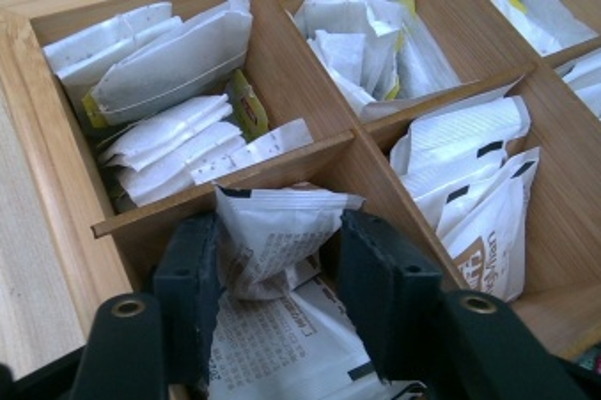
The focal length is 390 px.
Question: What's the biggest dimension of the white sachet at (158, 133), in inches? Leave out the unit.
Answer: 1.7

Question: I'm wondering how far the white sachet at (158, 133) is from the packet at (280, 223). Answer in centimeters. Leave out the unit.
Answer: 5.5

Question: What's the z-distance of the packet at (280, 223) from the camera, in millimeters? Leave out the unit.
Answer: 89

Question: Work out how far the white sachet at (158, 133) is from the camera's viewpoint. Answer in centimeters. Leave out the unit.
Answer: 12.1

